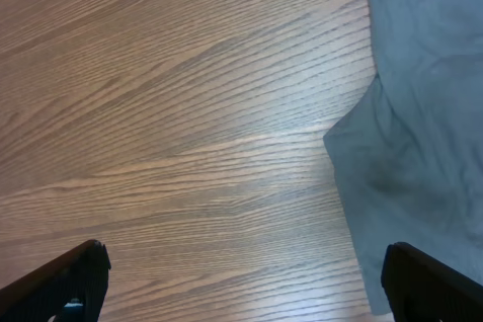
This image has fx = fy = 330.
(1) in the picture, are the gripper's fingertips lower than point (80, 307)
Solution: no
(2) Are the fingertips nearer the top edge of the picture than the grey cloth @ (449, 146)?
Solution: no
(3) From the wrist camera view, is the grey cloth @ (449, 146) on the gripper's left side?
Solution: no
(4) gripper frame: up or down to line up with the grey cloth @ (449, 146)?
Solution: down
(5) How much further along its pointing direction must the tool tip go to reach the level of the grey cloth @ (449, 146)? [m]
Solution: 0.210 m
